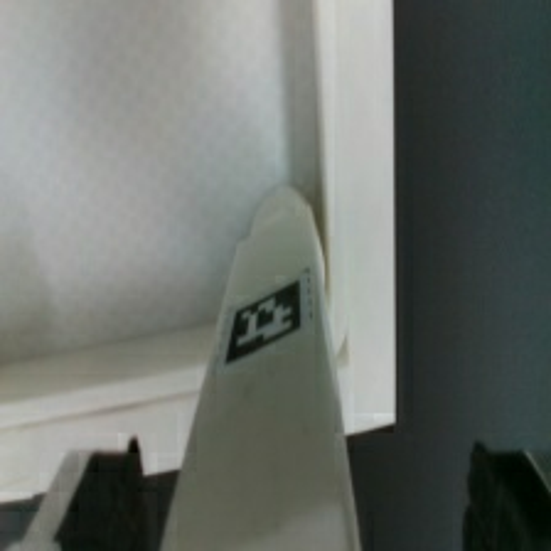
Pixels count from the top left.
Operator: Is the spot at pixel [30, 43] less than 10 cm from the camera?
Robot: no
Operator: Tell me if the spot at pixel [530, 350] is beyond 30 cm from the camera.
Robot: no
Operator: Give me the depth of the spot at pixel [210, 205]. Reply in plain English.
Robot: Looks like 18.7 cm.
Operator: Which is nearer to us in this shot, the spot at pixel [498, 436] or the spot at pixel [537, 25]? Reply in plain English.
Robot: Should be the spot at pixel [537, 25].
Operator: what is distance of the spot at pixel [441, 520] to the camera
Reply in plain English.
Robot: Maybe 22.3 cm.
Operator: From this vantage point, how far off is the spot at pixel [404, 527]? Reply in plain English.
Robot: 22.4 cm.
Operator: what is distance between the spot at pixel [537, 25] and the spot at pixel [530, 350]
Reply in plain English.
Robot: That's roughly 9.1 cm.
